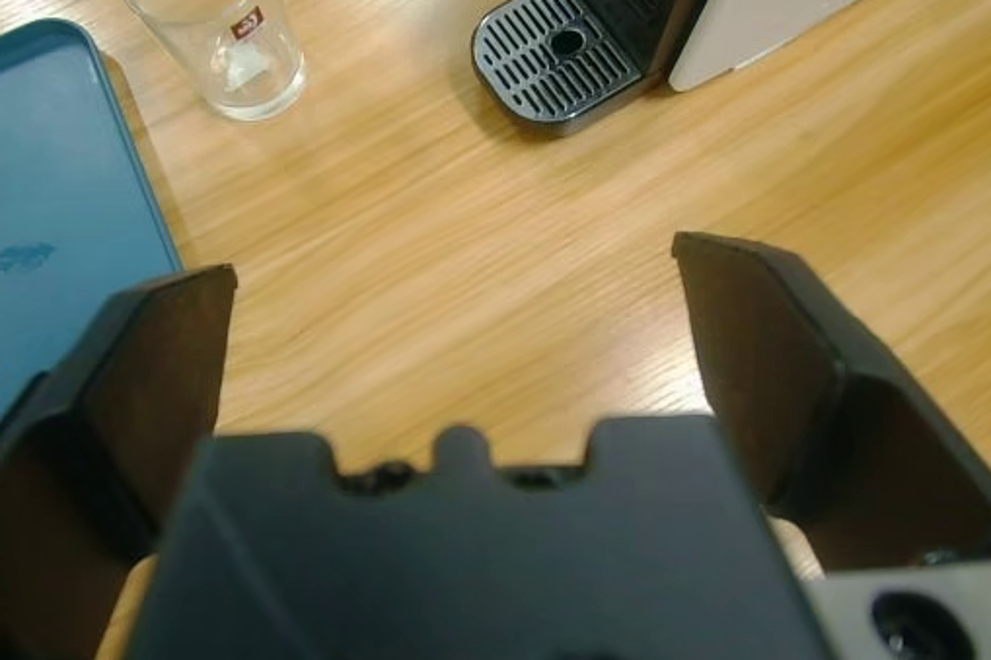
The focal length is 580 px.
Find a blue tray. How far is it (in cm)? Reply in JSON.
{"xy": [0, 207], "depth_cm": 34.1}
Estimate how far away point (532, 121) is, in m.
0.321
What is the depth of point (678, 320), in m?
0.312
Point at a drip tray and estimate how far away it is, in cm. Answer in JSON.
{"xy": [550, 61], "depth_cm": 32.7}
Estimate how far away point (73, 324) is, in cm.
32.2
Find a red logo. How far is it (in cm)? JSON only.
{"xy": [248, 26], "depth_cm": 28.4}
